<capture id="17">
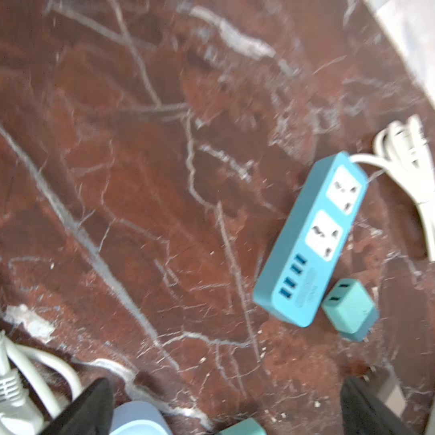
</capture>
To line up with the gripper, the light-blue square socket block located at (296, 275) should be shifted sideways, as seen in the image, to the left.
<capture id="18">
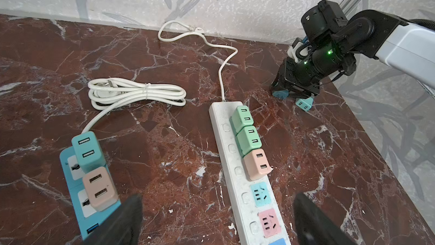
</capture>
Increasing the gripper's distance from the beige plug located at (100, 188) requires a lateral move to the right.
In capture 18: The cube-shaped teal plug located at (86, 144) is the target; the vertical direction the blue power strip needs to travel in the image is up.
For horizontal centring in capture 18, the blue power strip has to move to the right.
